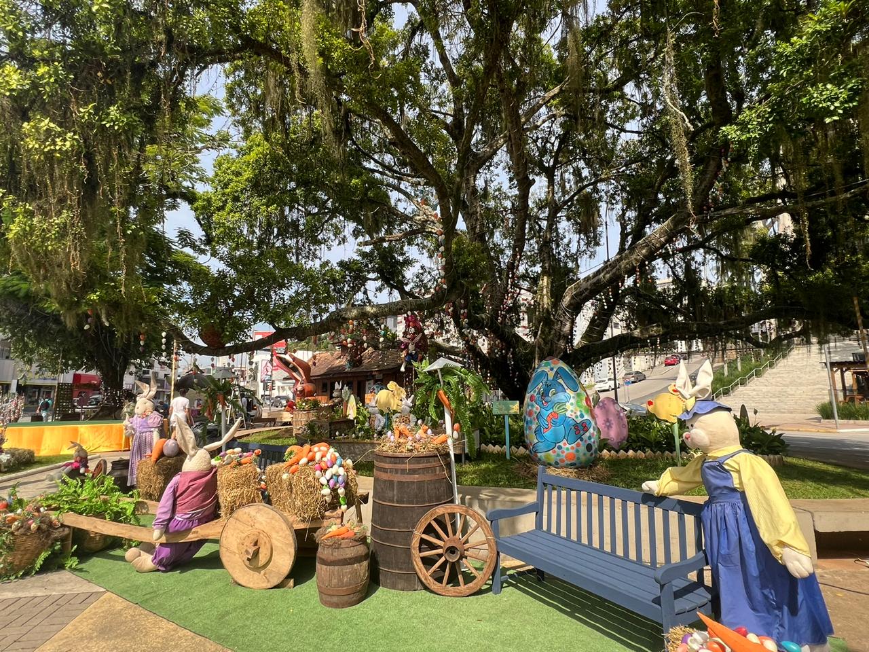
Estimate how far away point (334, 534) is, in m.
3.65
